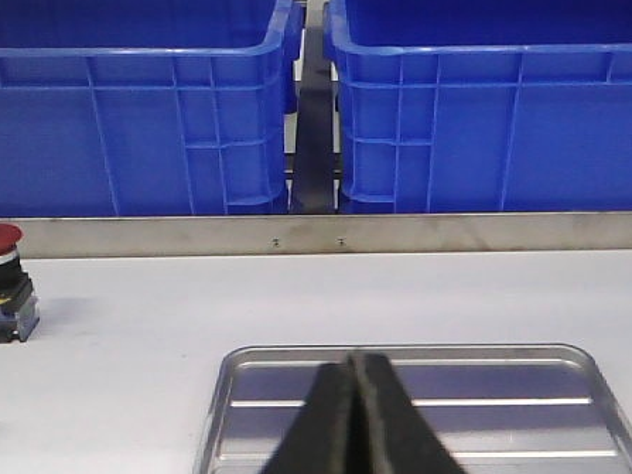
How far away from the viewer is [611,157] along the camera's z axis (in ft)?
1.876

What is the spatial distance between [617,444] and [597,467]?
2.3 cm

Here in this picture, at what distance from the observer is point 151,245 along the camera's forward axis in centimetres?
61.1

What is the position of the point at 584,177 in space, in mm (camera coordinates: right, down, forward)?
(228, -50, 583)

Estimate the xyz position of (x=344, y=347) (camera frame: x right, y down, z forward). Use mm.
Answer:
(19, 74, 468)

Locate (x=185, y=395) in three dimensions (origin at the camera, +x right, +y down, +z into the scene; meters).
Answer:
(-0.080, 0.098, 0.437)

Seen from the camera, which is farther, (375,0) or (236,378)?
(375,0)

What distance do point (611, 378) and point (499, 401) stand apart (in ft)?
0.262

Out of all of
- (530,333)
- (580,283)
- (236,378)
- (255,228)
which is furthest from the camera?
(255,228)

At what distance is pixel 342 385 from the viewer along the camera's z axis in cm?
10.1

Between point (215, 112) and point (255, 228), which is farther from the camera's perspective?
point (255, 228)

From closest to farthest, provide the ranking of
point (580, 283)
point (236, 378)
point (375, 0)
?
point (236, 378) → point (580, 283) → point (375, 0)

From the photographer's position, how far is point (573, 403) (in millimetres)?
415

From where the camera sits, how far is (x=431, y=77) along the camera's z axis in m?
0.532

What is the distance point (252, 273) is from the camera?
0.578 m

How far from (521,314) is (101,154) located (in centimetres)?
35.7

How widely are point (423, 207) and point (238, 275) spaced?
0.556 feet

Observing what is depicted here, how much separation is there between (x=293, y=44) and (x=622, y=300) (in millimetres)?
355

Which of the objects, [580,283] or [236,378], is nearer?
[236,378]

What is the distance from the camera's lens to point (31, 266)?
602 mm

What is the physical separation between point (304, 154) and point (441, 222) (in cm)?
17.2

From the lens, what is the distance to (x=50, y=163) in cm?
58.6

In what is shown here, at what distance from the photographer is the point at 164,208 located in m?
0.608
